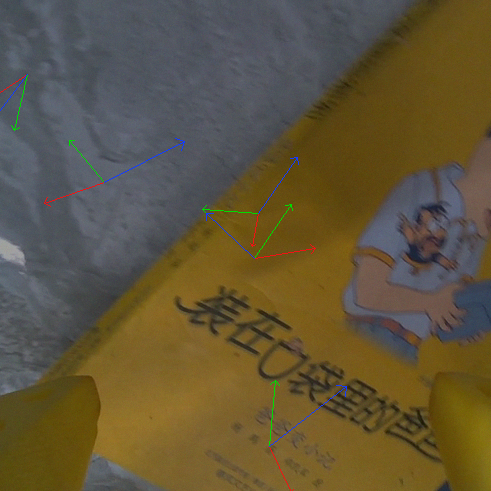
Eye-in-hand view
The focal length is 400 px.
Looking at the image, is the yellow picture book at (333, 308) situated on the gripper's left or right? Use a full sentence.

To bring the tool in line with the yellow picture book at (333, 308), nudge it right.

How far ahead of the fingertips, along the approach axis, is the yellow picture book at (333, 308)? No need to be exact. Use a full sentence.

Measured along the approach axis, the fingertips are short of the yellow picture book at (333, 308) by 4 cm.

